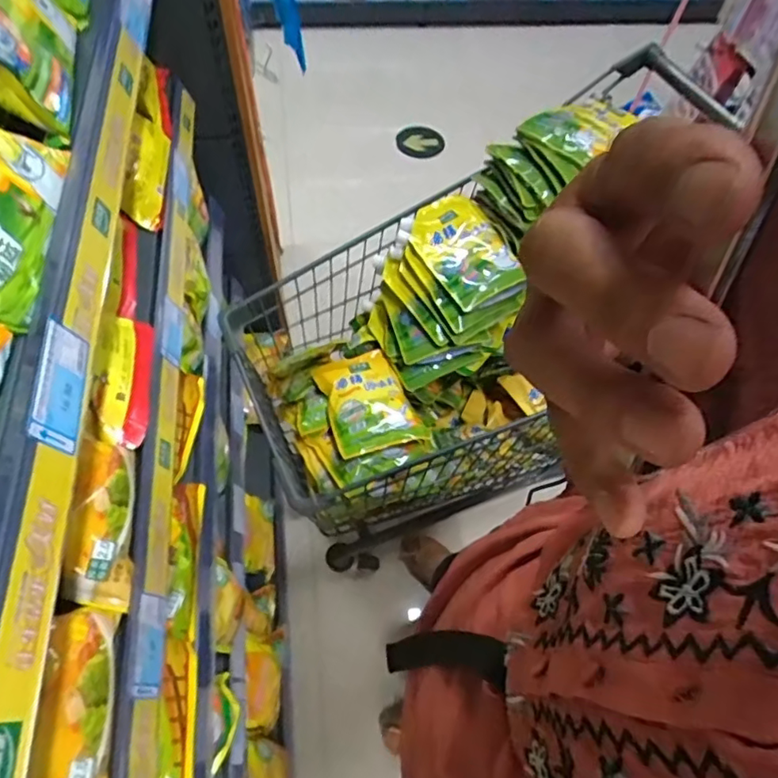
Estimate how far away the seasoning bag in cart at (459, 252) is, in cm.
87.5
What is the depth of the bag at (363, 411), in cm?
88.8
